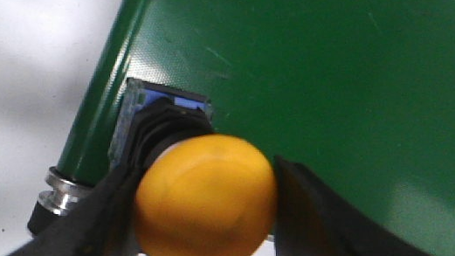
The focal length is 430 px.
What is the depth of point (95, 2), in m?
0.232
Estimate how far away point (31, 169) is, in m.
0.229
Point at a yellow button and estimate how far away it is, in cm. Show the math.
Position in the image: (206, 198)
Edge pixels: (135, 205), (275, 205)
Apparent size = 275 - 135 = 140 px
True size ≈ 3.7 cm
Distance from the camera = focal length · true size / apparent size = 430 · 3.7 / 140 = 11.4 cm
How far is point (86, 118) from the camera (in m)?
0.172
